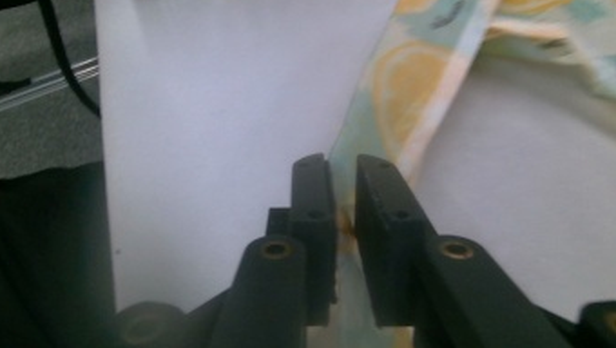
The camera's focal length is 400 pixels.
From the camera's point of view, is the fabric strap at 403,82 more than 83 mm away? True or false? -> true
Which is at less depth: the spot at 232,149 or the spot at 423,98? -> spot at 423,98
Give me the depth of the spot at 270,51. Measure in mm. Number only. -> 198
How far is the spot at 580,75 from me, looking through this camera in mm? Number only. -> 148
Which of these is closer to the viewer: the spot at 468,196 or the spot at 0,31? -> spot at 468,196
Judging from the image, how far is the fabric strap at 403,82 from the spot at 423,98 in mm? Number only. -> 14
